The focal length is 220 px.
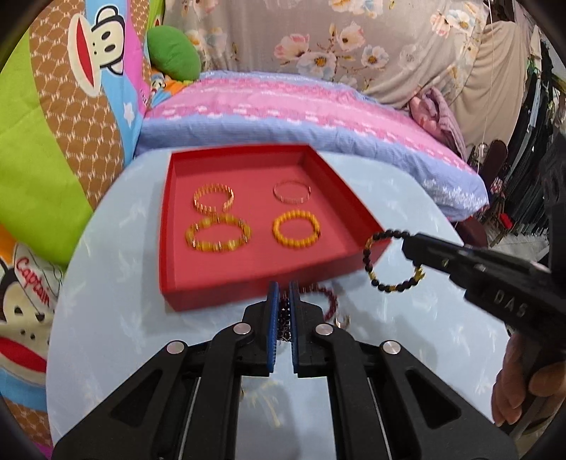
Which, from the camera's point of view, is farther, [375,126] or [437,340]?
[375,126]

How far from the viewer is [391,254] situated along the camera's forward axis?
281 mm

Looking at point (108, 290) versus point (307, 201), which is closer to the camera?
point (108, 290)

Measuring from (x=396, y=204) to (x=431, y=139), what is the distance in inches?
30.90

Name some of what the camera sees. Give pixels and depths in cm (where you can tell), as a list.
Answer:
- black-and-gold bead bracelet (392, 264)
- dark red bead bracelet (329, 295)
- red tray (248, 291): 19.1 cm
- thin rose bangle (291, 191)
- dark purple beaded bracelet (284, 318)
- pink-and-blue pillow (283, 106): 58.1 cm

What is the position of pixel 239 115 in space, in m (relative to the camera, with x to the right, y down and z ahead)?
(-0.107, -0.278, 0.470)

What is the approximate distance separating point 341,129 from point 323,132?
61 mm

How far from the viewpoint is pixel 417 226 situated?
33.4cm

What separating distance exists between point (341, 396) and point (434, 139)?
1.24 metres

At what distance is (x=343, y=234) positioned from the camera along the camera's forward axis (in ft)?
0.96

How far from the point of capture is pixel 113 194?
0.28 meters

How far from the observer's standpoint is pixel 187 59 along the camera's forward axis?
0.63m

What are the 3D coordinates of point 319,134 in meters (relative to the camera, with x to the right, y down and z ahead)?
(0.086, -0.228, 0.483)

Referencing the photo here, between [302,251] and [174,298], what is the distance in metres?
0.16

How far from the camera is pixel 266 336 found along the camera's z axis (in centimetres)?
7.7

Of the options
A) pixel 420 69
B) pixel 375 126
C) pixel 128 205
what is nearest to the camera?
pixel 128 205

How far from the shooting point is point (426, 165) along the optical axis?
0.54 meters

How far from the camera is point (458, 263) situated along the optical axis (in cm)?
9.4
